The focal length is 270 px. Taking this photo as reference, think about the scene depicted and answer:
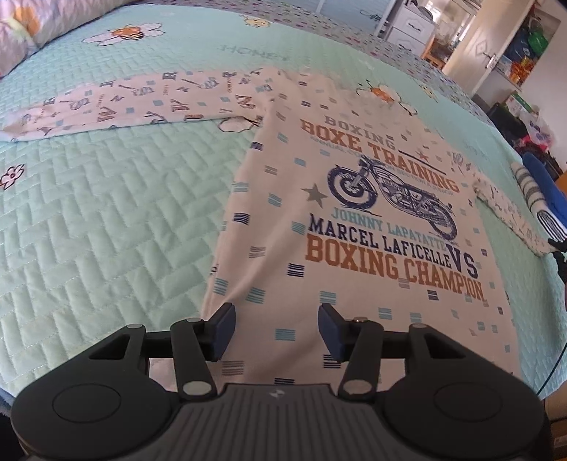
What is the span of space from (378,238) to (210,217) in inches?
5.82

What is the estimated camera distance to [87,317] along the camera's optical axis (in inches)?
5.11

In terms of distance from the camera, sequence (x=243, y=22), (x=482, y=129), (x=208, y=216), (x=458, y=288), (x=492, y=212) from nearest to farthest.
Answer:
(x=208, y=216) < (x=458, y=288) < (x=492, y=212) < (x=243, y=22) < (x=482, y=129)

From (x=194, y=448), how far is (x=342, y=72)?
0.614 m

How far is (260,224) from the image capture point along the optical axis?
20.7cm

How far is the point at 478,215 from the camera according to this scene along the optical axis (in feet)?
1.118

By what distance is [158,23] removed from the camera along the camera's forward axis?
0.452m

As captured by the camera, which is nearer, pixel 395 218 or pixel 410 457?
pixel 410 457

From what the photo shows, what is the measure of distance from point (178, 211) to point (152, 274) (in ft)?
0.180

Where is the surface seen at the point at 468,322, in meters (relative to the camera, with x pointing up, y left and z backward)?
(-0.089, -0.186, -0.214)

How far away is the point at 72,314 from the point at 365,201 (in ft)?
0.867

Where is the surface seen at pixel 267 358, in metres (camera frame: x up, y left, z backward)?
(-0.077, 0.010, -0.151)

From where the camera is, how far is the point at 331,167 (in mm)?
278

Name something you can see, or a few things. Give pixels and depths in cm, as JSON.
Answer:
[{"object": "mint quilted bed", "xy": [97, 222], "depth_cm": 16.7}, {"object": "white long-sleeved shirt", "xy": [354, 222], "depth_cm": 24.0}]

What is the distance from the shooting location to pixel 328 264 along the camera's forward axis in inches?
8.05

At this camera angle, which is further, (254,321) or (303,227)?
(303,227)

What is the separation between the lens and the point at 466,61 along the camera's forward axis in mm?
2019

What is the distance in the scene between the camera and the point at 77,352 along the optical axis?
11.5cm
